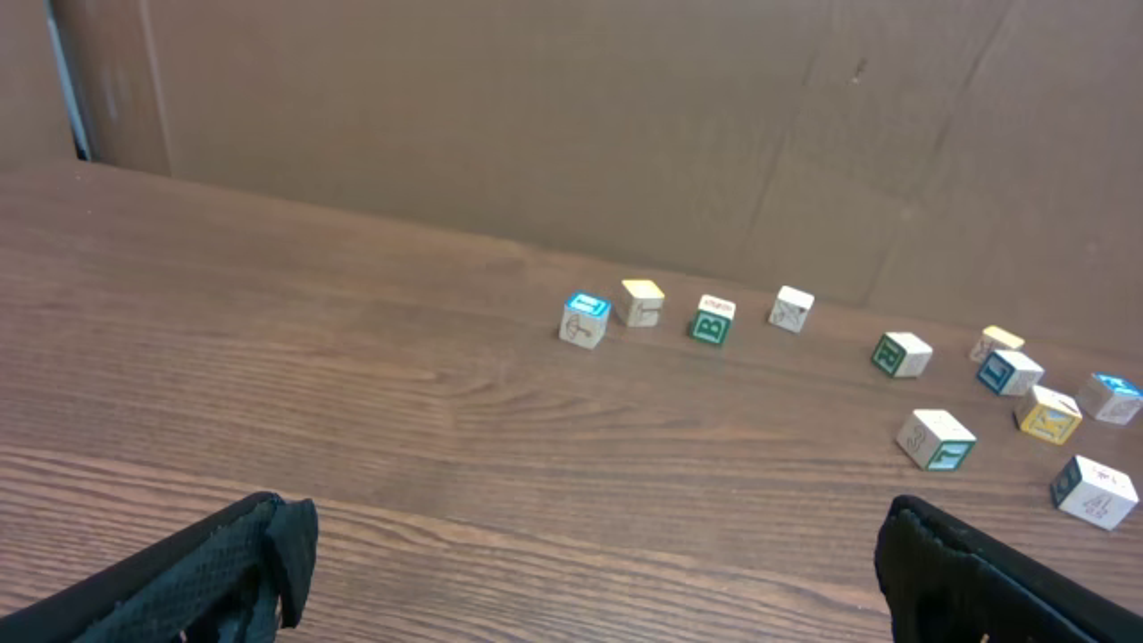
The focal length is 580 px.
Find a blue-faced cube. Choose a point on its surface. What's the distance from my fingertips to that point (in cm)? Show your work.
Where the fingertips would meet: pixel (567, 528), depth ≈ 9.5 cm
Blue-faced cube: pixel (584, 309), depth ≈ 45.3 cm
Ahead = object depth − fingertip depth = 45.3 − 9.5 = 35.8 cm
Right of the fingertips ≈ 1.0 cm
Down from the fingertips ≈ -4.4 cm
Distance = √(ahead² + right² + down²) = √(35.8² + 1.0² + (-4.4)²) = 36.1 cm
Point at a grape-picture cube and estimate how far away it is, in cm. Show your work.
Location: (1093, 492)
Edge pixels: (1082, 519), (1105, 467)
Size in pixels = √((1105 − 1082)² + (519 − 467)²) = 57 px
Physical size ≈ 3.8 cm
Depth = focal length × physical size ÷ size in pixels = 580 × 3.8 ÷ 57 = 38.7 cm
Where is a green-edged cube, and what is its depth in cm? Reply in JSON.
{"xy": [717, 309], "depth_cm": 49.5}
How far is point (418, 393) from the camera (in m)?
0.382
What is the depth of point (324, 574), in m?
0.261
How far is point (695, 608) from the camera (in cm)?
27.9
